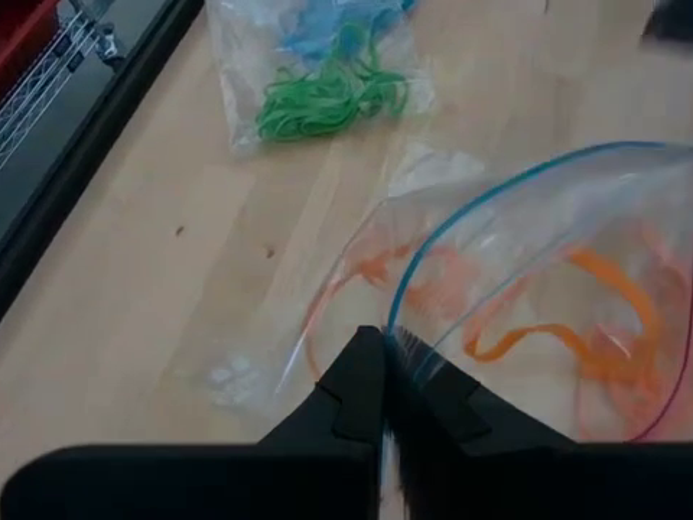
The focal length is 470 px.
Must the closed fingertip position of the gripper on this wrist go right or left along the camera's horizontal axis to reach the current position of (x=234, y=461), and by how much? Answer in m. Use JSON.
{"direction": "left", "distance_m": 0.018}

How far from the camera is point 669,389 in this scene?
0.269 m

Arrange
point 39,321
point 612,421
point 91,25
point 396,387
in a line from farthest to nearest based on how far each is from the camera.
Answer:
point 91,25 > point 39,321 > point 612,421 > point 396,387

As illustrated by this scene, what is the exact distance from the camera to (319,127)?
0.359m

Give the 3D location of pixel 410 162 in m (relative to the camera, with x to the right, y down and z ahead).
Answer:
(0.048, -0.073, 0.349)

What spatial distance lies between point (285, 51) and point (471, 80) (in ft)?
0.511

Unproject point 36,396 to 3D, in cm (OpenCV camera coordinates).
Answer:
(-19.8, 8.7, 29.5)

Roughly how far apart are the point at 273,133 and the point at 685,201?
29.6 centimetres

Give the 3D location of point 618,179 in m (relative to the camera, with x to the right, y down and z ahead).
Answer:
(0.193, -0.057, 0.330)

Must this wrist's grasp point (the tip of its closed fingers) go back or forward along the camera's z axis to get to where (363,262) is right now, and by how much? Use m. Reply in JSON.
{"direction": "forward", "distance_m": 0.209}

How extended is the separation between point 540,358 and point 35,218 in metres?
0.355

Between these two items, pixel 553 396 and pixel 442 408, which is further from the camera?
pixel 553 396

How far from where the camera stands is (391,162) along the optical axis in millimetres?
350

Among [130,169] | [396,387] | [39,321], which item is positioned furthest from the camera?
[130,169]

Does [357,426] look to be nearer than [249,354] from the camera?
Yes

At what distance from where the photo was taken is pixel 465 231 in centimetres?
32.1

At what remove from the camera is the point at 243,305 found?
0.311m

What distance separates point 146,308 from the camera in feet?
1.034

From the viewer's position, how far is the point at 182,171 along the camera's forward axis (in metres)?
0.360

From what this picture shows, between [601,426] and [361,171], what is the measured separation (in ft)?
0.743

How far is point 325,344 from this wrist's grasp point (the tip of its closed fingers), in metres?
0.192

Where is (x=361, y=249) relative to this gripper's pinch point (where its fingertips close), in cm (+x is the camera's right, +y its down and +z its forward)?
(0.1, -2.7, 21.3)

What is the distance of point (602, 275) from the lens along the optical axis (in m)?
0.301

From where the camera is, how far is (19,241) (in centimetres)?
32.3

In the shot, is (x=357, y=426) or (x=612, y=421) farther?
(x=612, y=421)

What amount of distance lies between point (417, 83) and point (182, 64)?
204mm

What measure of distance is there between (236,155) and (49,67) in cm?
98.8
